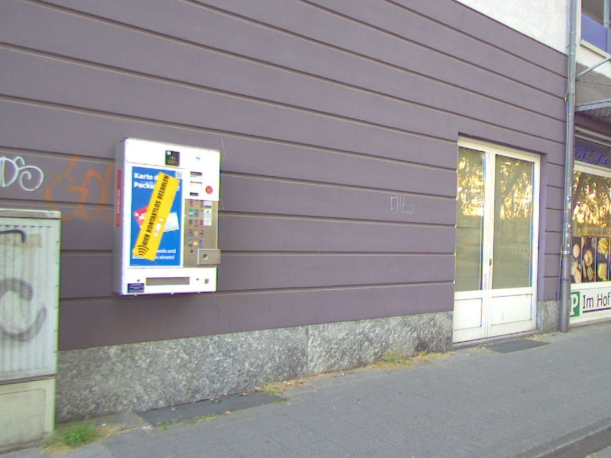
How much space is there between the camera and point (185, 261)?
419 cm

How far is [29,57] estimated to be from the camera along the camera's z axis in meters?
3.94

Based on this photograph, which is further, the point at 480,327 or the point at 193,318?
the point at 480,327

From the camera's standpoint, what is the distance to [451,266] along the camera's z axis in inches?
249

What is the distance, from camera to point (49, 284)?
3694 mm

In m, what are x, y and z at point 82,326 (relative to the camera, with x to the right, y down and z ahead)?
(-1.49, 0.64, 4.11)

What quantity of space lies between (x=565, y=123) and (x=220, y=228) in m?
5.54

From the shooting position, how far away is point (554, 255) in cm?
757

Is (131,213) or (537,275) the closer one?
(131,213)

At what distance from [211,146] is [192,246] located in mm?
844

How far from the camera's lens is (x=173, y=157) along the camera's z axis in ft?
13.9

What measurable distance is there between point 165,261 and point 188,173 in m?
0.63

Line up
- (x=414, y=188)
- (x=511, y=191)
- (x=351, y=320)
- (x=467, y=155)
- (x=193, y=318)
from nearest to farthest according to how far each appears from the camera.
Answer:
(x=193, y=318)
(x=351, y=320)
(x=414, y=188)
(x=467, y=155)
(x=511, y=191)

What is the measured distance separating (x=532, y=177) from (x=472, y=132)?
159cm

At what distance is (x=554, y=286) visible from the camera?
299 inches

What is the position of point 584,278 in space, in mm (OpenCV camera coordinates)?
(4407, 745, 8373)

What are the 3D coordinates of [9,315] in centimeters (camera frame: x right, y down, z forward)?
(-169, 49, 357)

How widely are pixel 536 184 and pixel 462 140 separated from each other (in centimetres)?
164

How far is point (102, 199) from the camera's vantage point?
419 cm

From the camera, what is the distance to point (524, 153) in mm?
7338

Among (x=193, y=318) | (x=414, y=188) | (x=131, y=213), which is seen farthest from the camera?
(x=414, y=188)

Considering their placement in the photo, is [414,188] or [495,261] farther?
[495,261]

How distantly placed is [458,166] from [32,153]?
4.26 m
